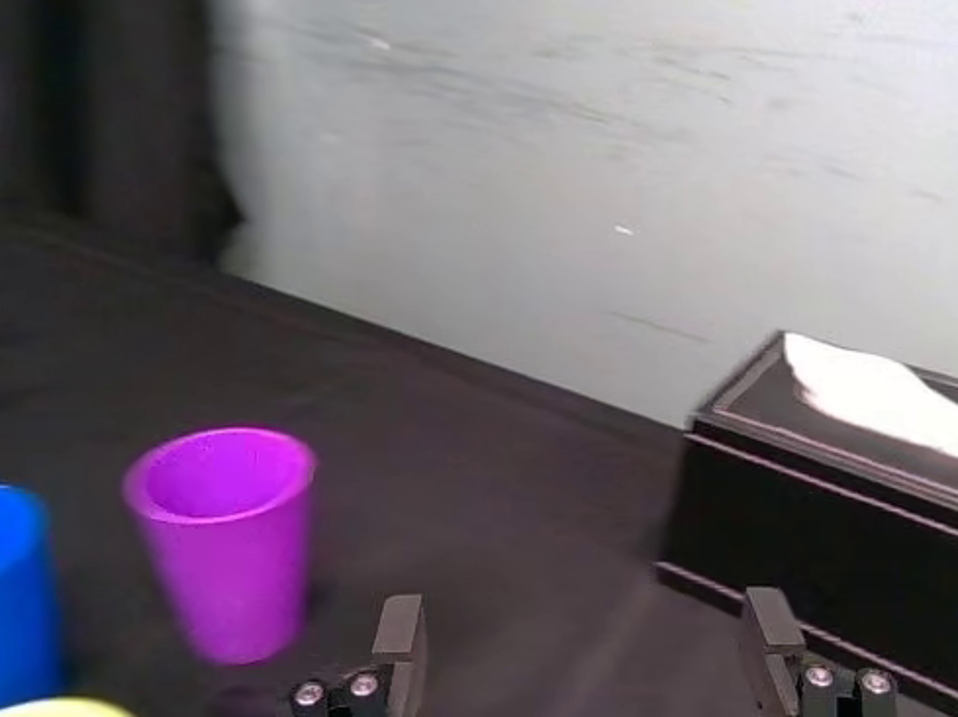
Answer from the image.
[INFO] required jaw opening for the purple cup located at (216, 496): 5.9 centimeters
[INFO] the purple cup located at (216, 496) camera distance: 32.6 centimeters
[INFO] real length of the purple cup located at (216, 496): 9.3 centimeters
